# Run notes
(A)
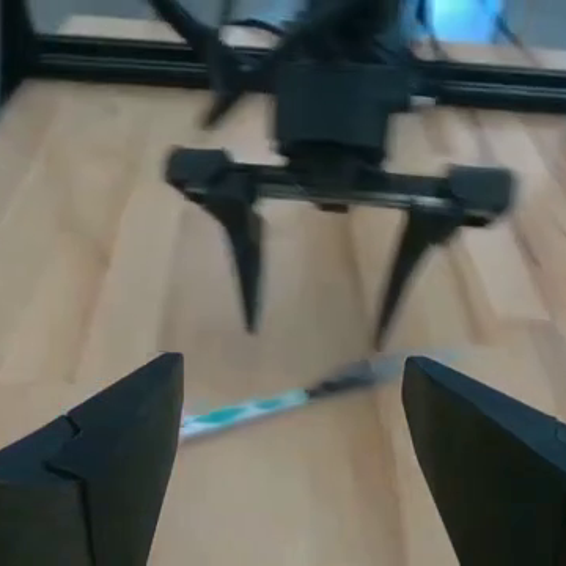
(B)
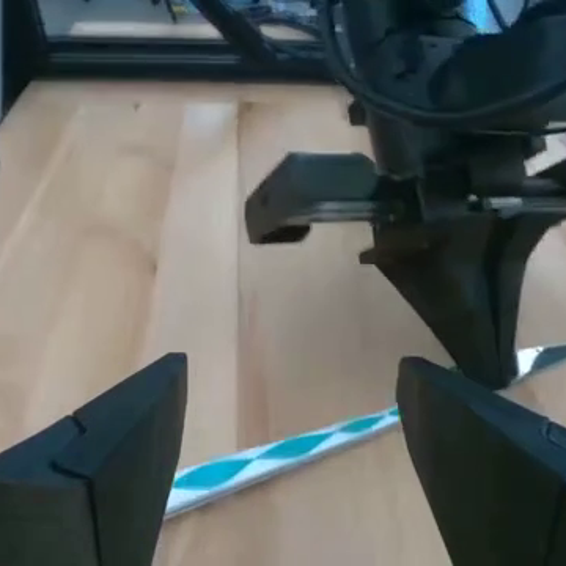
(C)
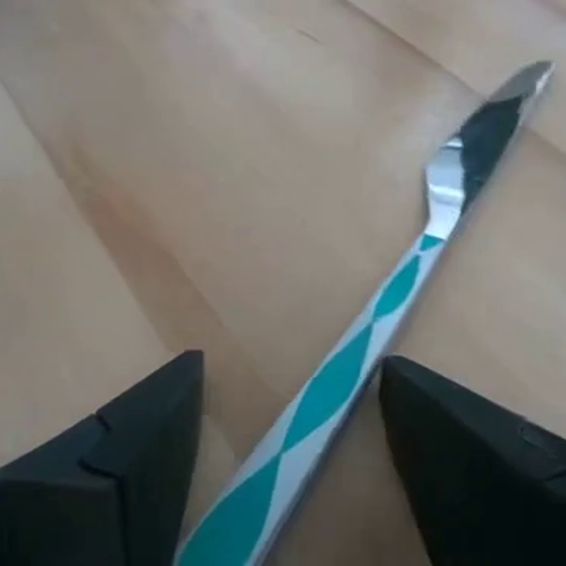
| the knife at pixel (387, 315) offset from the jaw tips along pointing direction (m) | 0.007 |
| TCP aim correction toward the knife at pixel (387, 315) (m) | right 0.019 / up 0.010 |
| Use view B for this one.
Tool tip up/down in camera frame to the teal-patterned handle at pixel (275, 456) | down |
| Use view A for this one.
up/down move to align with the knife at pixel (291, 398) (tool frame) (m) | down 0.114 |
